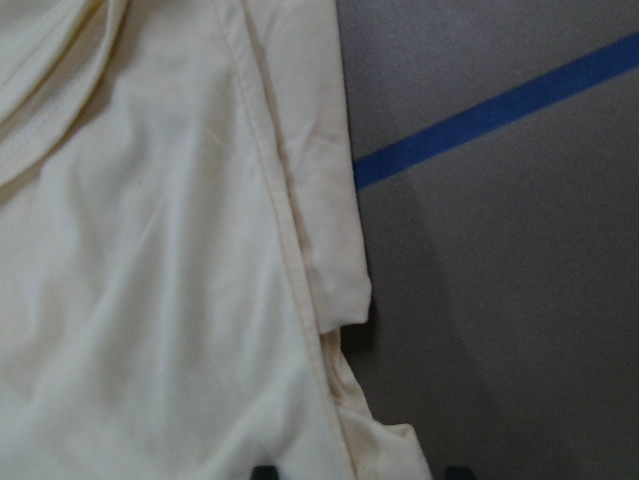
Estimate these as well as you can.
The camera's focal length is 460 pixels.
Depth to the spot at column 204, row 65, please. (Unit: cm) Answer in JSON. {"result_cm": 16.7}
The spot at column 284, row 407 or the spot at column 87, row 310: which one is farther away from the camera? Answer in JSON. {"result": "spot at column 87, row 310"}
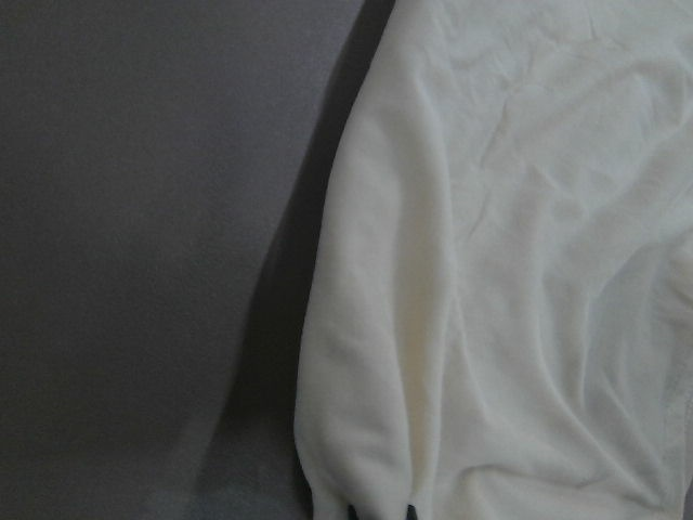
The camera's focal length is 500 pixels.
Depth to the spot at column 360, row 186, please. (Unit: cm) Answer in JSON. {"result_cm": 15.3}
The spot at column 559, row 224 or the spot at column 395, row 431: which one is farther away from the camera? Answer in JSON. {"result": "spot at column 559, row 224"}
